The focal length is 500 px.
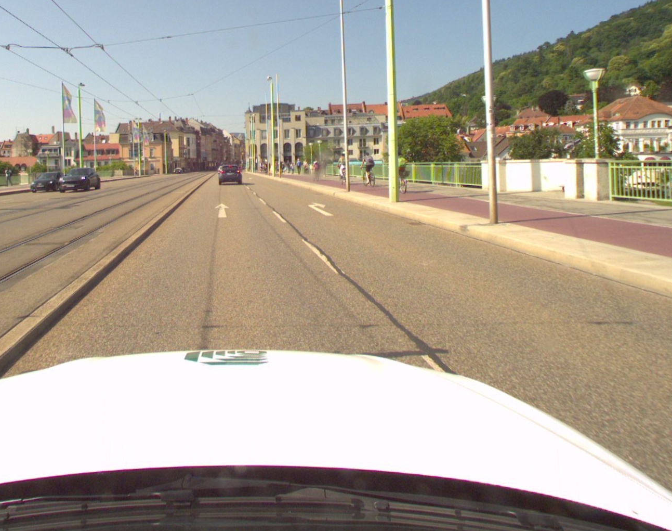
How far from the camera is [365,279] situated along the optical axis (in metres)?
6.93

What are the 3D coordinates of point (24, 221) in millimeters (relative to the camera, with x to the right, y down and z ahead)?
(-8228, -960, 12047)

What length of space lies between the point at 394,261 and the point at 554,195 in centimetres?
1068

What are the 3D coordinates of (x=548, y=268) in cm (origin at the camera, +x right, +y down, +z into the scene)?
(277, -4, 788)

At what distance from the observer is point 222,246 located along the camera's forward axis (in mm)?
9011

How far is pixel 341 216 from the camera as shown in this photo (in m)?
14.5

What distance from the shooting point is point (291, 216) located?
14528 mm

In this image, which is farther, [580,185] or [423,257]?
[580,185]

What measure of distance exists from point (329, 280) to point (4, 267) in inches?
183

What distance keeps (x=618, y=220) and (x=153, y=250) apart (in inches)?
349

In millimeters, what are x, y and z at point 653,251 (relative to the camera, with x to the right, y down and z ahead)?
(4116, -296, 8060)

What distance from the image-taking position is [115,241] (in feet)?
28.9

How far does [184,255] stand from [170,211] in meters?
7.29

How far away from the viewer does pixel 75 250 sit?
25.6 feet

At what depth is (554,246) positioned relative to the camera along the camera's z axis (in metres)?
8.66

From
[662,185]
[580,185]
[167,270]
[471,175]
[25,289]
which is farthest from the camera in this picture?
[471,175]

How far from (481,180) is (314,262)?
15220mm

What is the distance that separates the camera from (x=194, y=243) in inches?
370

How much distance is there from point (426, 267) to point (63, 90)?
46.4 meters

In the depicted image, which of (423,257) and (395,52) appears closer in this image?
(423,257)

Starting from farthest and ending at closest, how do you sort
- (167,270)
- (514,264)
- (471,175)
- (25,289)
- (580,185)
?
1. (471,175)
2. (580,185)
3. (514,264)
4. (167,270)
5. (25,289)

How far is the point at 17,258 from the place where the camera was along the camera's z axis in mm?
7245
